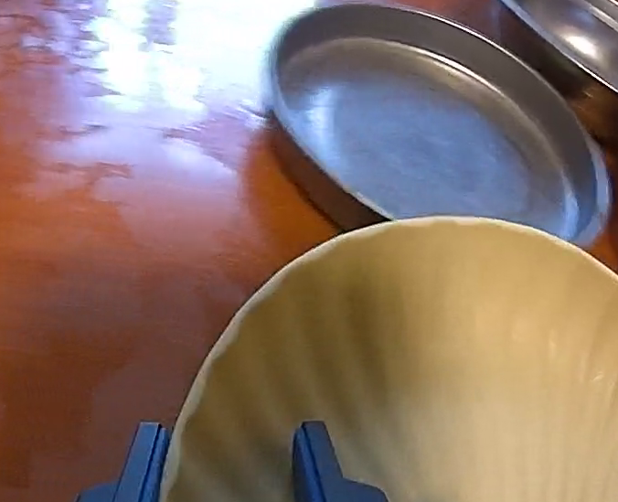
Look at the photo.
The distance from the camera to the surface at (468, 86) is 24 centimetres.
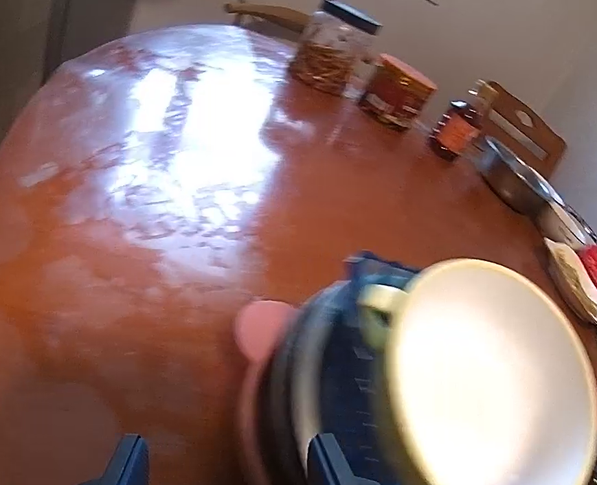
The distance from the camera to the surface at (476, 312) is 16 centimetres.
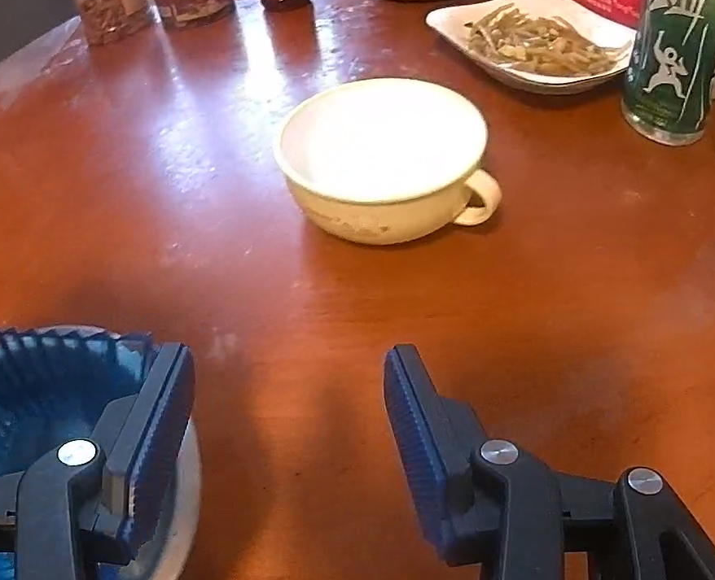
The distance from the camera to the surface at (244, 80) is 41 centimetres.
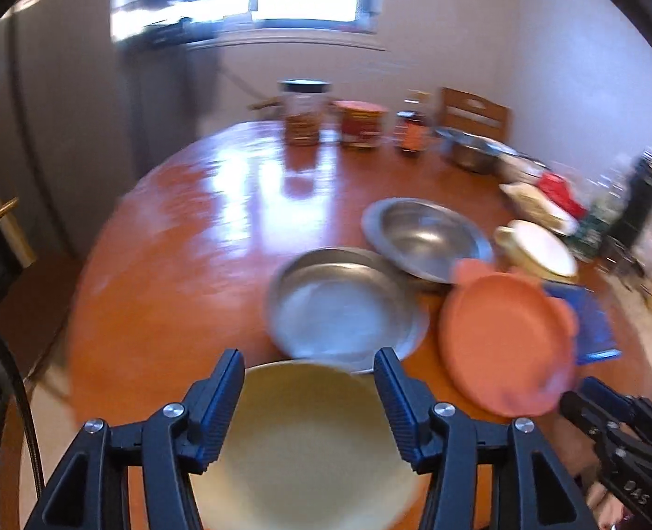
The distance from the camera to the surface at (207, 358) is 21 centimetres.
